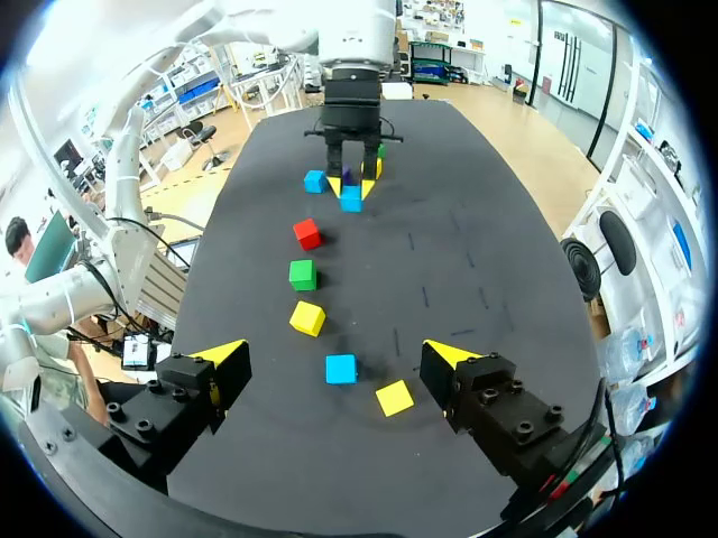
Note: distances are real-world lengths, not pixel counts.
The distance separating point (261, 214) and point (270, 107) is roughly one hundred eight inches.
In this image, point (270, 107) is behind point (261, 214) by roughly seventy-seven inches.
The scene depth at point (164, 209) is seventy-one inches.
Point (164, 209) lies at a distance from point (481, 371) of about one hundred one inches.
Point (491, 263) lies at roughly twelve inches from the camera.
The actual distance between point (491, 263) and point (445, 219) is close to four inches.
